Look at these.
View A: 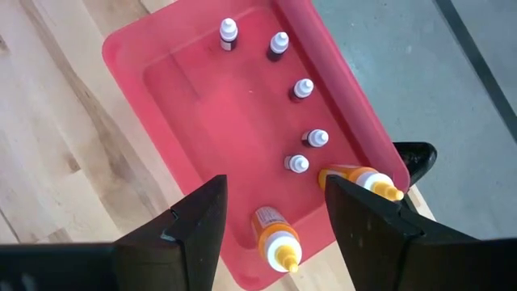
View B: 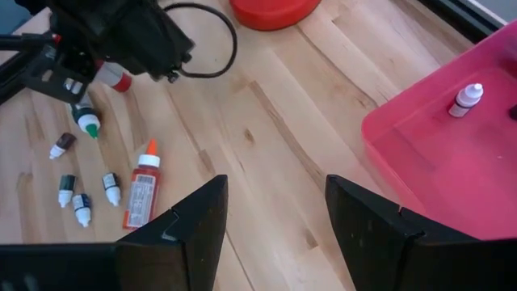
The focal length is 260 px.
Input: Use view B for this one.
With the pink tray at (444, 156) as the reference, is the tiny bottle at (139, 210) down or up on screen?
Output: down
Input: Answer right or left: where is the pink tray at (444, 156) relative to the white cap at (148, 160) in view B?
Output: right
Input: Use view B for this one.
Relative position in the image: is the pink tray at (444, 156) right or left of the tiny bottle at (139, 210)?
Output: right
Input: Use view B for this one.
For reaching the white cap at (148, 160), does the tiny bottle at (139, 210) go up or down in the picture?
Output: up
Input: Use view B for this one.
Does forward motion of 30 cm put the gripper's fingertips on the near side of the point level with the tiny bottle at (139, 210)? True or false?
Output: False.
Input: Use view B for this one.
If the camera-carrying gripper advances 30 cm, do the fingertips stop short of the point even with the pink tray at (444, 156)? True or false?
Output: False.
